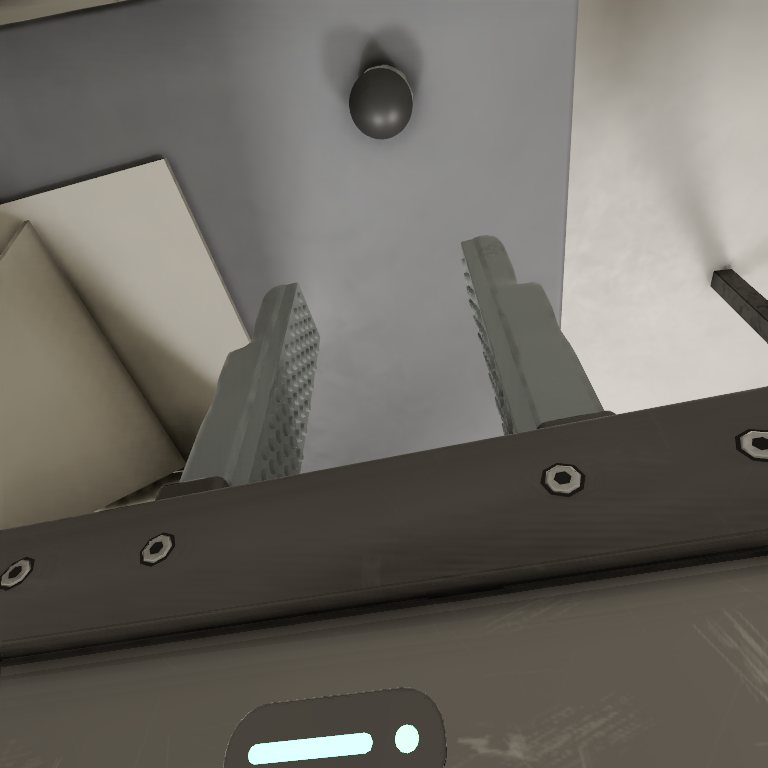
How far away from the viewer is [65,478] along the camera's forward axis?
10.31 inches

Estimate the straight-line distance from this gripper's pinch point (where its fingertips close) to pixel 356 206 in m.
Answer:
0.121

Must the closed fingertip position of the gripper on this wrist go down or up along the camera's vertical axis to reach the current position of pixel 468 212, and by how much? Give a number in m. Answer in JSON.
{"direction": "up", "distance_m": 0.056}

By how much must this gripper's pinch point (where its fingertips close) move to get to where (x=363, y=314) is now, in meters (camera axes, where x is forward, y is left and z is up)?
(0.139, 0.012, 0.012)

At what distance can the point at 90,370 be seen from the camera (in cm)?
29.0

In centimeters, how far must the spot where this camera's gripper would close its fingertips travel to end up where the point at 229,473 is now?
7.7

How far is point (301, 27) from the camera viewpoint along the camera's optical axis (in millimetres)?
214

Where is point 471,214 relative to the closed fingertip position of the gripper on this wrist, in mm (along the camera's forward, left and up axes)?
(103, -42, 55)

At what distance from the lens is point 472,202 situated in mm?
250

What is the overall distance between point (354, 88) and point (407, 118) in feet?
0.079

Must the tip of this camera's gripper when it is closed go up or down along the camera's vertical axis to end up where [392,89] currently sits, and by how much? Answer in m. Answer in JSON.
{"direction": "up", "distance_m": 0.090}

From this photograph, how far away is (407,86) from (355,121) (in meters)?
0.025

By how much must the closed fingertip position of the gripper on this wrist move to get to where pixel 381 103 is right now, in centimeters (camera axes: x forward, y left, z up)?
(5.8, 0.2, 8.5)

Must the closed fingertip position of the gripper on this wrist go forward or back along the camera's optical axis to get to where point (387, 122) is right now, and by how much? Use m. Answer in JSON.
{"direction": "forward", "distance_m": 0.063}

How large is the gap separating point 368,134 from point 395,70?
2.7cm

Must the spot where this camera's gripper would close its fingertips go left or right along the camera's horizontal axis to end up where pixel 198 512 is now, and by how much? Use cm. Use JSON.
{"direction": "left", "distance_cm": 2.5}

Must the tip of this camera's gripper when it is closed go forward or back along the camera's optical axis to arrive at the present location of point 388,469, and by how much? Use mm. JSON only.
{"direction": "back", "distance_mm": 83}

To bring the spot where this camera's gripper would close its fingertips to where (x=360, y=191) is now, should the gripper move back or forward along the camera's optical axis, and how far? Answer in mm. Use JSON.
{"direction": "forward", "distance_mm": 100}

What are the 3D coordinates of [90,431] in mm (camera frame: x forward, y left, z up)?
(283, 158, -26)

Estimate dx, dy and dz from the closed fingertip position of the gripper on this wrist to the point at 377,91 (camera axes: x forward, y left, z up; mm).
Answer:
(56, 3, 89)
